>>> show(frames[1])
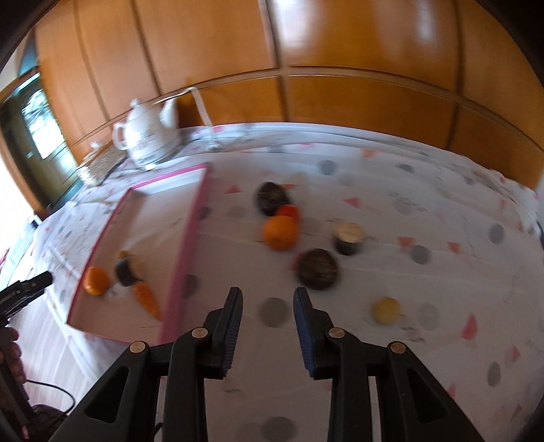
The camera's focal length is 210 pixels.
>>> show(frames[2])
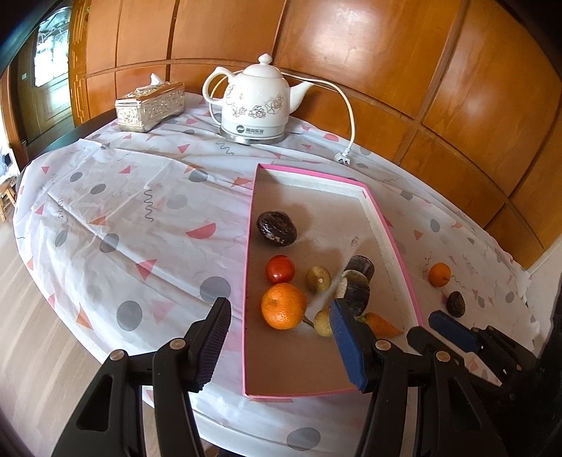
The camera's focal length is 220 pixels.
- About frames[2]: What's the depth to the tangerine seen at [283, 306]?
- 0.169 m
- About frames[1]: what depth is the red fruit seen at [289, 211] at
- 0.248 m
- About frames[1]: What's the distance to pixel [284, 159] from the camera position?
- 0.343 m
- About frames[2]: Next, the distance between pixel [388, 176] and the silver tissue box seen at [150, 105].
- 0.592 m
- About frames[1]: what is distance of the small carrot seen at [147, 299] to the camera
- 0.192 m
